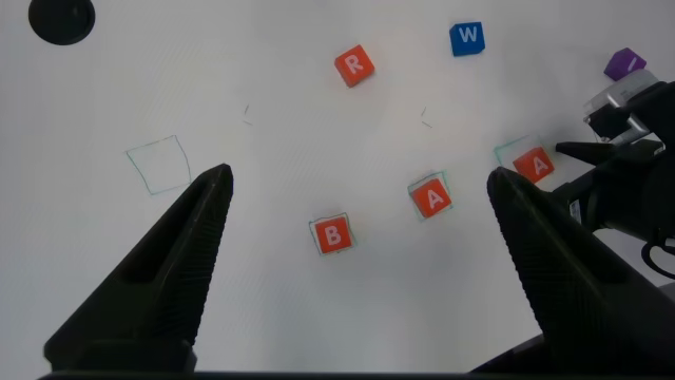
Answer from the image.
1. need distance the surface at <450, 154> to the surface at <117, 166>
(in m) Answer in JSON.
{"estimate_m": 0.336}
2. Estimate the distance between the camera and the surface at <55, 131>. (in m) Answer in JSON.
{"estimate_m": 0.321}
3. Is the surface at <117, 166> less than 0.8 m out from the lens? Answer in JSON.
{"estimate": true}
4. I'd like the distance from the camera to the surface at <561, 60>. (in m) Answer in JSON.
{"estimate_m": 0.383}
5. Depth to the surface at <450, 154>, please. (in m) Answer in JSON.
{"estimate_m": 0.363}
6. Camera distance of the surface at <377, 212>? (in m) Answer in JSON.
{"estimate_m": 0.352}
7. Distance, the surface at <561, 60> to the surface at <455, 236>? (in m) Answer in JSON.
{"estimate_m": 0.236}
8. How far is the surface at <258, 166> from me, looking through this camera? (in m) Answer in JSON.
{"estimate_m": 0.340}
